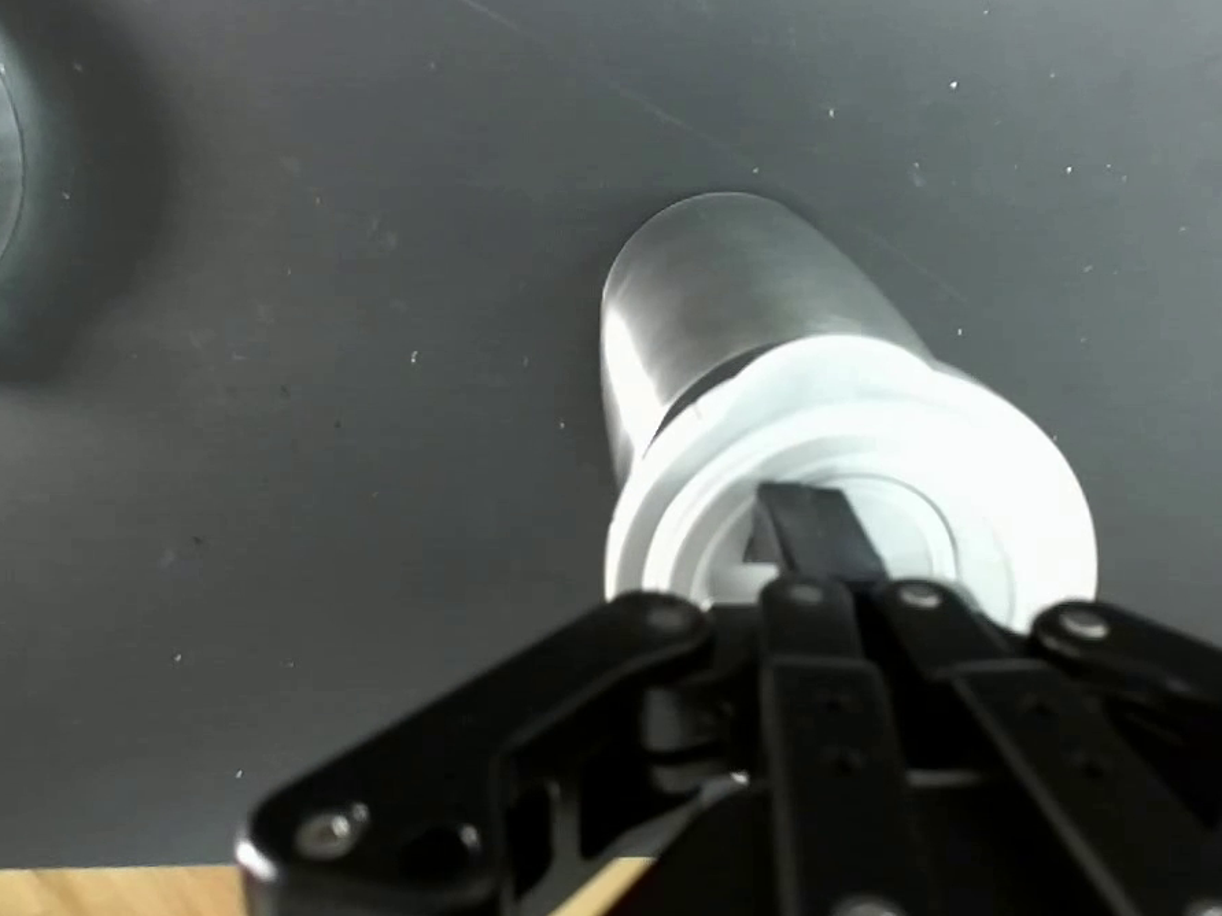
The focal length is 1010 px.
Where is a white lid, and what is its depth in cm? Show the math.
Location: (848, 416)
Edges: (640, 458), (1083, 495)
Span in pixels = √((1083 - 640)² + (495 - 458)²) = 445 px
Physical span ≈ 7.5 cm
Depth = focal length × physical span / span in pixels = 1010 × 7.5 / 445 = 17.0 cm
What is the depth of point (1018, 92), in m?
0.372
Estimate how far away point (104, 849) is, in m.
0.492
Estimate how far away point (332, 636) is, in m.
0.451
